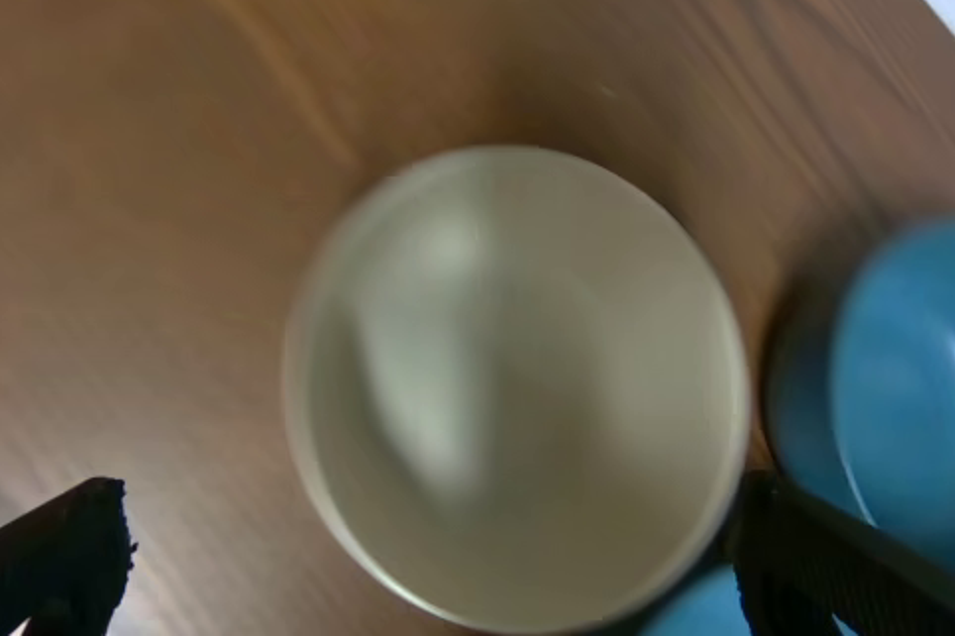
- right shift needed to reach the beige bowl seen at x=520, y=397?
A) No
B) Yes
- B
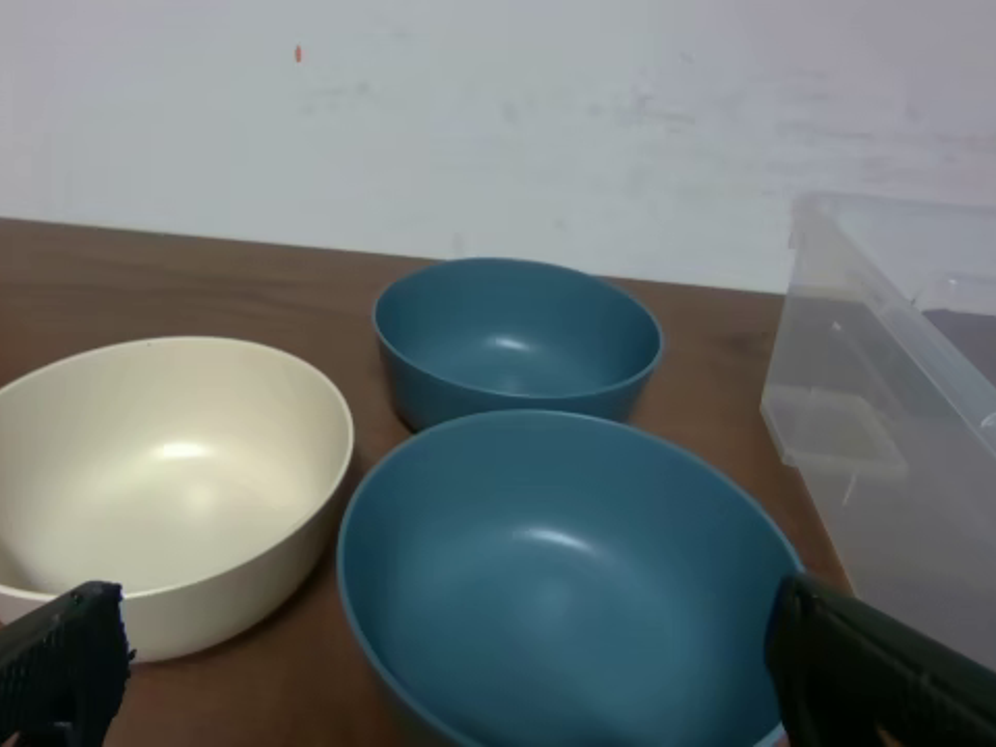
- right shift needed to reach the cream bowl seen at x=142, y=469?
A) Yes
B) No
- B
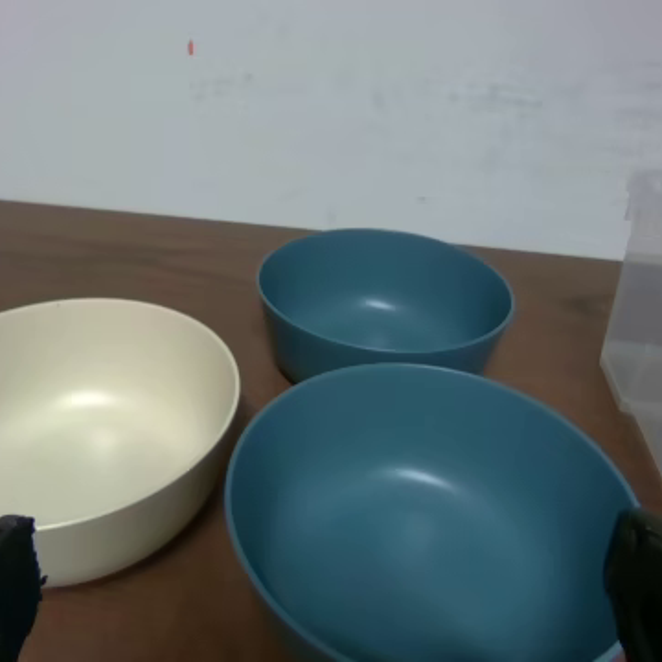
- right shift needed to reach the cream bowl seen at x=52, y=416?
A) No
B) Yes
- A
